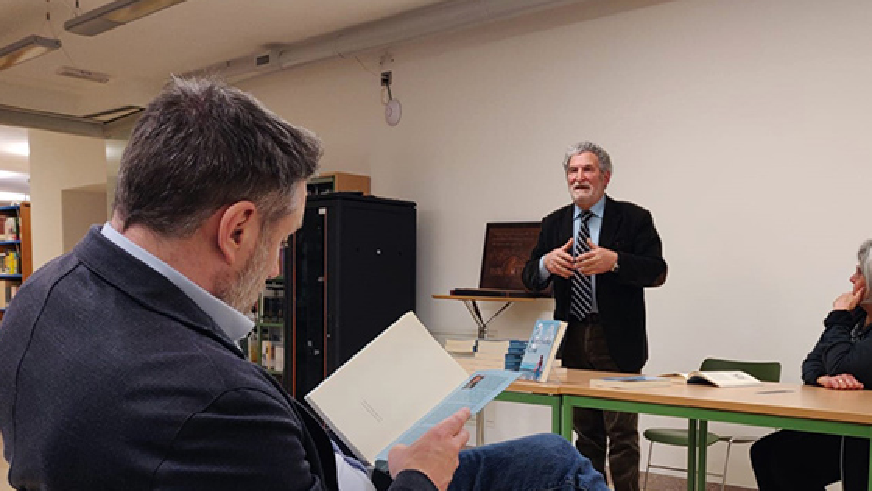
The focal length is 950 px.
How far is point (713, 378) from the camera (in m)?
3.406
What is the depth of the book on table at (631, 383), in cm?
335.2
